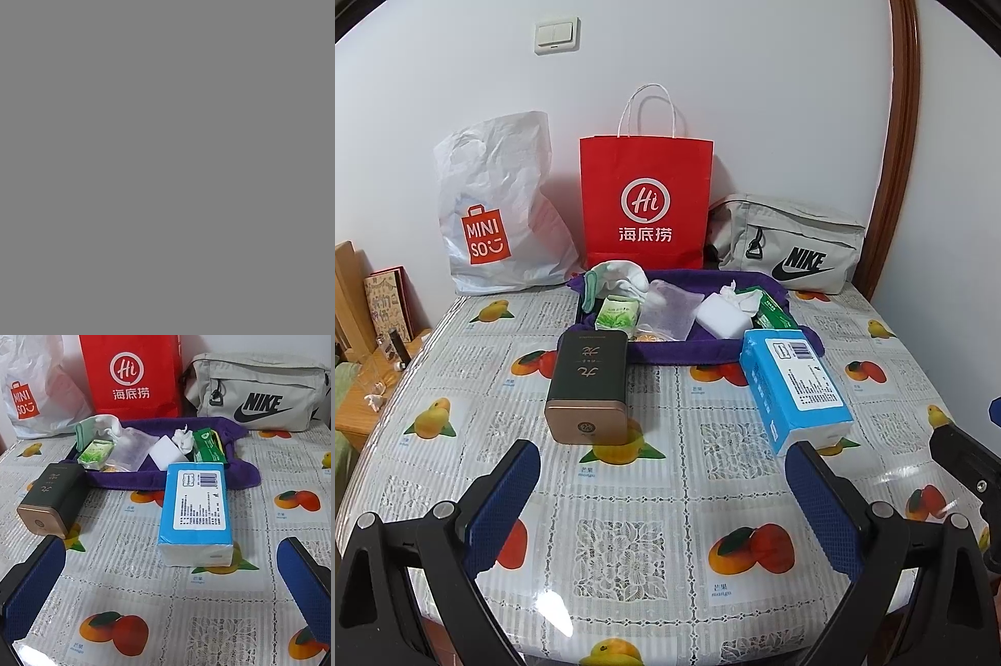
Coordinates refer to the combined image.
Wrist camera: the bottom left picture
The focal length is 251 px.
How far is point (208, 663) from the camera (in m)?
0.207
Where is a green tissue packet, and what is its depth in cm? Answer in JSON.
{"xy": [95, 454], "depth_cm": 50.1}
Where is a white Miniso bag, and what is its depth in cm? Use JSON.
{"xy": [32, 380], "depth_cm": 51.9}
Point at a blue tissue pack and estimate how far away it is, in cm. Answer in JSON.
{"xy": [196, 510], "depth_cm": 31.9}
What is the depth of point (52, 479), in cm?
38.9
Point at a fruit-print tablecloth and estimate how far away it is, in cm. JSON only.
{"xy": [166, 628], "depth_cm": 24.6}
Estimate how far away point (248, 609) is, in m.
0.254
